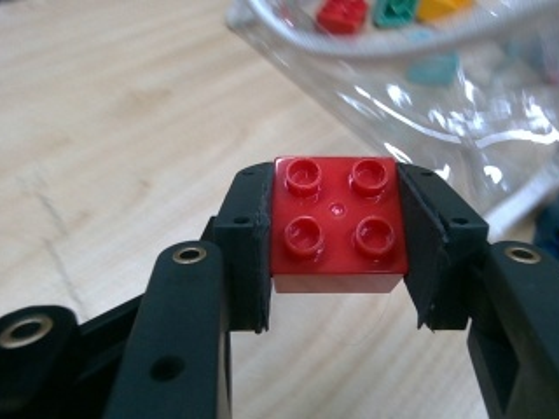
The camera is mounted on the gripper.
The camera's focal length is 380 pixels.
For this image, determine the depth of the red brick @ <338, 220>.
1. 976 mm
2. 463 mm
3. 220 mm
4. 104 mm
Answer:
4
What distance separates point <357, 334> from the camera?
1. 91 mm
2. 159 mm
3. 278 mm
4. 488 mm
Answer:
2
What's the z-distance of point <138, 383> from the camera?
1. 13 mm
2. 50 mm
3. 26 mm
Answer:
2
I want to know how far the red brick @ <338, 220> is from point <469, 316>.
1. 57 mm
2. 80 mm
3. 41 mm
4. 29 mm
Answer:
3
